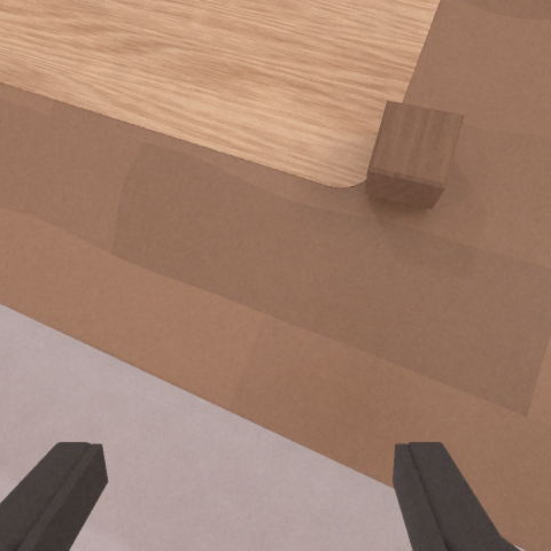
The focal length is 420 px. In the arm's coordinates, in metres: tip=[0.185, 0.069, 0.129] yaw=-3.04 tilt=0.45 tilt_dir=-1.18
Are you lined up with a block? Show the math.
Block: pixel (412, 154)
Spot straight below the gripper: (297, 402)
Offset right in the picture ≈ 0.044 m
Offset up in the picture ≈ 0.089 m
Picture right, in the arm's axes = (cos(yaw), sin(yaw)) = (cos(-3.04), sin(-3.04)) = (-0.995, -0.101)
Picture up, in the arm's axes = (-sin(yaw), cos(yaw)) = (0.101, -0.995)
Move = offset right × picture right + offset up × picture up = 0.044 × (-0.995, -0.101) + 0.089 × (0.101, -0.995) = (-0.035, -0.093) m
Goal = tip + move = (0.185, 0.069) + (-0.035, -0.093) = (0.150, -0.024) m
Length of the move = √((-0.035)² + (-0.093)²) = 0.099 m
Lined up (within 0.02 m)? 0.099 ≥ 0.02, so no
